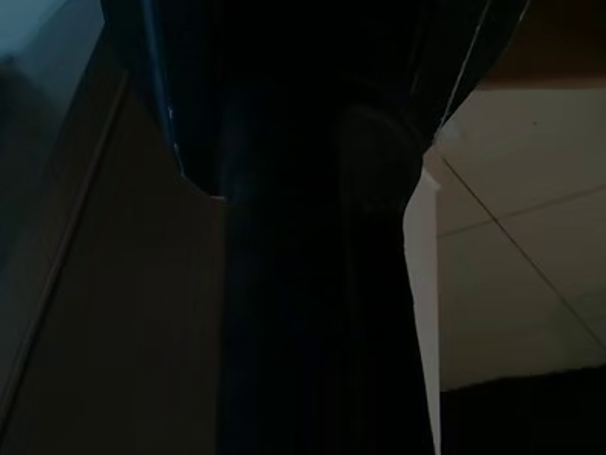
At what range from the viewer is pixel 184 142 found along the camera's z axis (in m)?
0.075

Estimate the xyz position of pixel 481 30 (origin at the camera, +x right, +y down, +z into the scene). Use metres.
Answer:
(0.020, -0.022, 0.072)

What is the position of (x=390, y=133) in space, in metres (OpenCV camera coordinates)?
(0.009, -0.010, 0.066)

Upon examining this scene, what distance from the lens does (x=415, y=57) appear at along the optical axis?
0.073 metres

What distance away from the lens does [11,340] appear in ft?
1.668

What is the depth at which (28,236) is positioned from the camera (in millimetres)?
548

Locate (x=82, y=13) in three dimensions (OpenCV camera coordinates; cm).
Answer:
(-28.4, -27.6, 76.9)

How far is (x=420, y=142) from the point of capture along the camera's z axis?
7.1 centimetres

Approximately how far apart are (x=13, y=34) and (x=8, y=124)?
0.835 feet

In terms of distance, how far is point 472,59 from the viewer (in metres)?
0.076

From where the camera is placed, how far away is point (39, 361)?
1.713ft

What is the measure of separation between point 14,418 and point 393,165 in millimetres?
525

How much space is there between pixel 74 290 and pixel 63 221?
70mm

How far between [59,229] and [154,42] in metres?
0.556

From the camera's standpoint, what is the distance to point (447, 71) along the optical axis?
7.6 cm

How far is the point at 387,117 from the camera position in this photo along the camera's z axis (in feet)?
0.217
